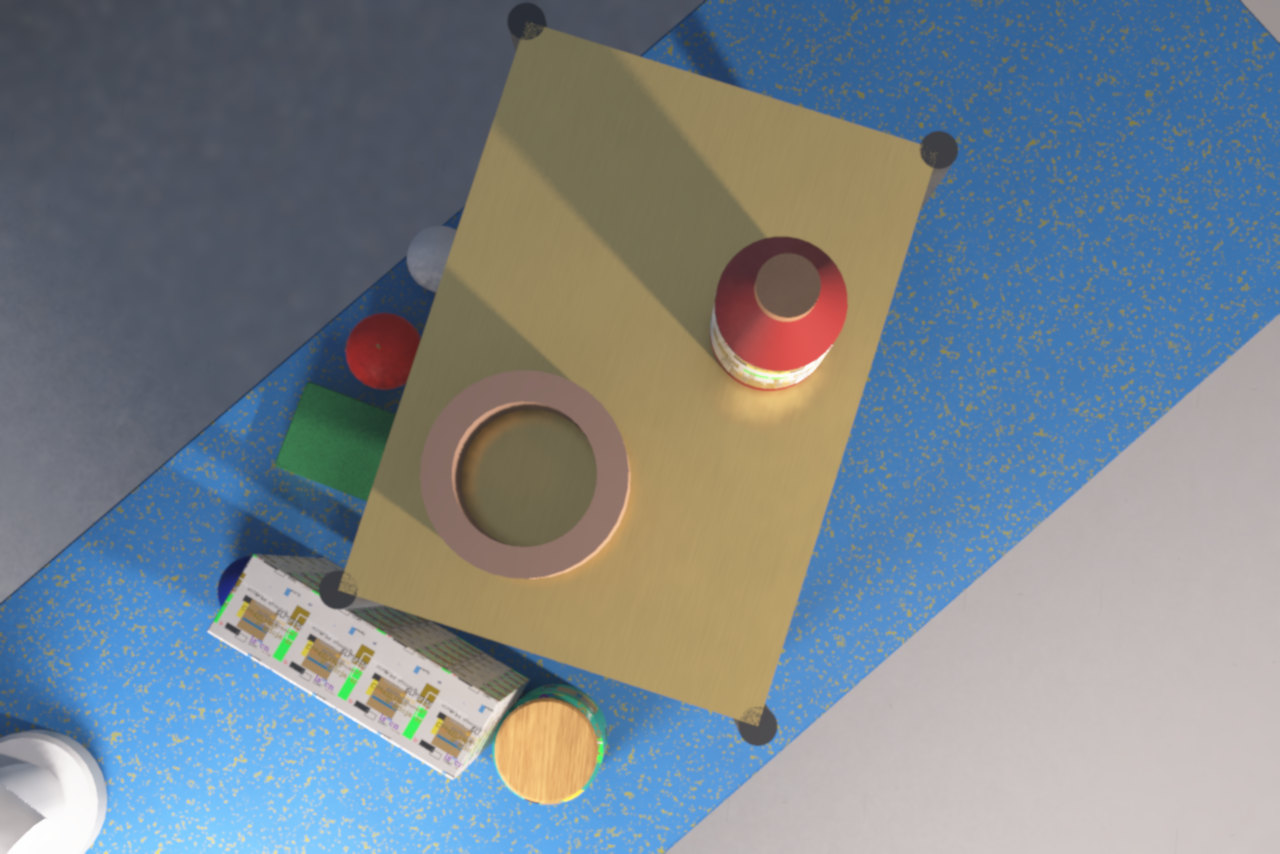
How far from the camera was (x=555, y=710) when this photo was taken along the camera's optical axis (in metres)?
1.443

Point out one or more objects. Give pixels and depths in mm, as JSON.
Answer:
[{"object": "box", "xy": [370, 661], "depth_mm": 1308}]

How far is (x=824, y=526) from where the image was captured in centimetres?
159.5

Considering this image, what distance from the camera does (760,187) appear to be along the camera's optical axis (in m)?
1.083

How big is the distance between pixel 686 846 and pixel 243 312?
843 mm

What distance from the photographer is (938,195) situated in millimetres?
1615

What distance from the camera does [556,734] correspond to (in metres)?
1.442

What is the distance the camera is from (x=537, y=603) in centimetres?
106.7

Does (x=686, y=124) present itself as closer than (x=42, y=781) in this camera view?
Yes

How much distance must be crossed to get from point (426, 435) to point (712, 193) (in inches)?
8.11

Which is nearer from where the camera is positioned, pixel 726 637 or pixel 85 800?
pixel 726 637

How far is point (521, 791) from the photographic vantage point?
1.439 meters

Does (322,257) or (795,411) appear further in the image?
(322,257)

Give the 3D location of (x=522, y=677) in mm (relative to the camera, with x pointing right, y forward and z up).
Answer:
(-94, 1572, -200)

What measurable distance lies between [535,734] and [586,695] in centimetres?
13.1

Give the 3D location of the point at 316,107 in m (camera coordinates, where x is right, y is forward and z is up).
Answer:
(-0.400, 2.428, 0.395)

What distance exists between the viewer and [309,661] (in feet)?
4.292

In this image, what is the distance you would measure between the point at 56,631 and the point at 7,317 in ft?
3.020
